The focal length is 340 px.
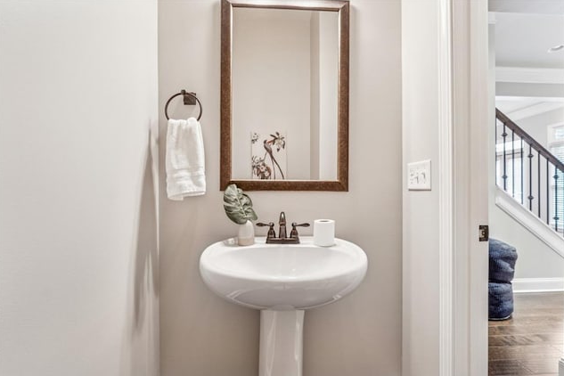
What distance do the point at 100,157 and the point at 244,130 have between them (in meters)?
0.75

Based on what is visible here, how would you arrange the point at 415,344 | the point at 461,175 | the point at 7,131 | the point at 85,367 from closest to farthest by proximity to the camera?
the point at 7,131, the point at 85,367, the point at 461,175, the point at 415,344

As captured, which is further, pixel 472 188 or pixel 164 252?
pixel 164 252

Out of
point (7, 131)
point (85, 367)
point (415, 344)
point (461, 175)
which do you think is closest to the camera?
point (7, 131)

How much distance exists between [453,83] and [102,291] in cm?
129

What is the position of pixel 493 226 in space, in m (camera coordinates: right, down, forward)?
(1.99, 0.37, 3.24)

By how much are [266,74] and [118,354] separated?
1.23 metres

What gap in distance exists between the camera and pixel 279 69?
1.57 meters

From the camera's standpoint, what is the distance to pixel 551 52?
3.57 metres

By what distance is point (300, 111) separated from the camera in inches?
62.2

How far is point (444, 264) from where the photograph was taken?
1.22m

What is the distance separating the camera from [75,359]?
30.2 inches

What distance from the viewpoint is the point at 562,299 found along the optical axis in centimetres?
292

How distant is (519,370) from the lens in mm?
1754

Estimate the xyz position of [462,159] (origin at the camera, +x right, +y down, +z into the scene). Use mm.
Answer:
(626, -97, 1186)

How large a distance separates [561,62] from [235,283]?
4.59 metres

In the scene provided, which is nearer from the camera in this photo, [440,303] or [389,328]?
[440,303]

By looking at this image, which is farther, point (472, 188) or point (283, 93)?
point (283, 93)

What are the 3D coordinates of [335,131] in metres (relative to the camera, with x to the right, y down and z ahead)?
(0.25, -0.26, 1.58)

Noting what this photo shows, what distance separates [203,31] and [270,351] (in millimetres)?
1379

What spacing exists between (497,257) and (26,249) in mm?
2726

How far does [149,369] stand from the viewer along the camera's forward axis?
1353 millimetres

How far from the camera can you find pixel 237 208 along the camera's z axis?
4.52ft
